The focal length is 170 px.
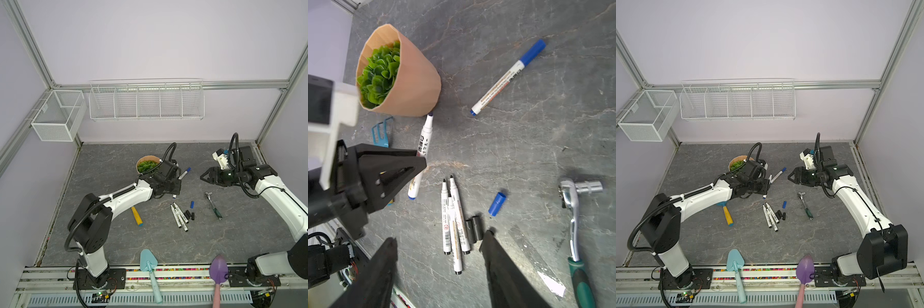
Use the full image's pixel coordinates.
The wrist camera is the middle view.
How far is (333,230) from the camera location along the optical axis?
574mm

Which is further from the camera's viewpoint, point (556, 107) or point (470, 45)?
point (470, 45)

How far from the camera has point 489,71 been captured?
11.91 inches

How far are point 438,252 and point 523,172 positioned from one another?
217 mm

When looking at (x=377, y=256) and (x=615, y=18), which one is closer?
(x=377, y=256)

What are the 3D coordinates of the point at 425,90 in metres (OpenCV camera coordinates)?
(-0.068, -0.110, 0.307)

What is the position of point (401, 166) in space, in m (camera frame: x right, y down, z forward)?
(-0.073, 0.013, 0.199)

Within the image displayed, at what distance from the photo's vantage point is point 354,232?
0.543 ft

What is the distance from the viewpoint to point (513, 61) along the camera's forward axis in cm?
28.4

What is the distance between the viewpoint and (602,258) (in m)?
0.225

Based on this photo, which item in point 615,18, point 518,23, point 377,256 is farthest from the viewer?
point 518,23

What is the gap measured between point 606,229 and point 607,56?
0.192 m

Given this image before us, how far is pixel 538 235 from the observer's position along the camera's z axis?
0.257 m

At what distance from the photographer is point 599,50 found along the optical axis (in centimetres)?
23.2

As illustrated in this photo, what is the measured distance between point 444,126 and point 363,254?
0.421 m

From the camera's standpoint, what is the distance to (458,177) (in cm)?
32.4

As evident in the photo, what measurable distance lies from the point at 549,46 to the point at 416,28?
30.9 cm
